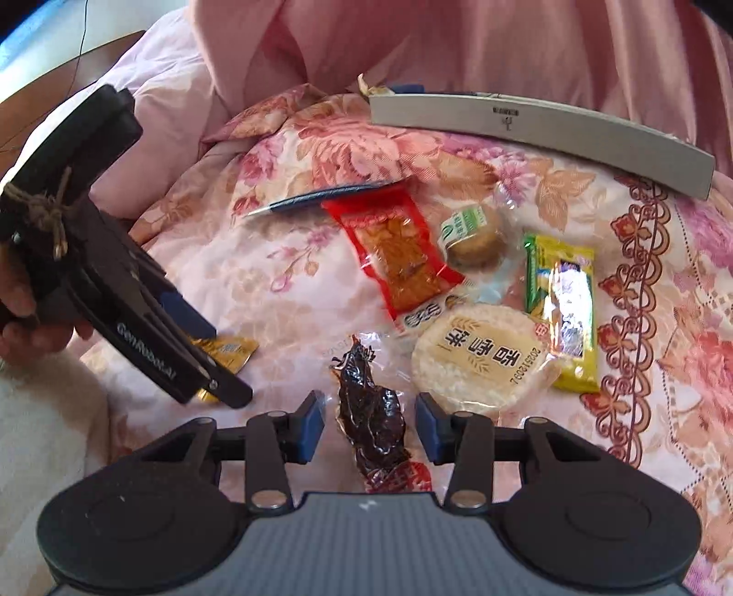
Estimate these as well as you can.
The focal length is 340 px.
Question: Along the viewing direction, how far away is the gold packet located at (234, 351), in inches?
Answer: Roughly 9.1 in

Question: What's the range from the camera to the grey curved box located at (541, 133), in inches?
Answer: Roughly 8.7 in

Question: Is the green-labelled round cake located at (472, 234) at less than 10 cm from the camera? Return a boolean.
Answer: False

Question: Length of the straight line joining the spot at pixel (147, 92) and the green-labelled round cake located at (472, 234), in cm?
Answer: Roughly 48.4 cm

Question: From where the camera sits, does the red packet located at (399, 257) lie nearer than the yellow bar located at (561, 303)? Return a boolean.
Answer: False

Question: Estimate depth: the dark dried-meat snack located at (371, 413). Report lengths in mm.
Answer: Roughly 129 mm

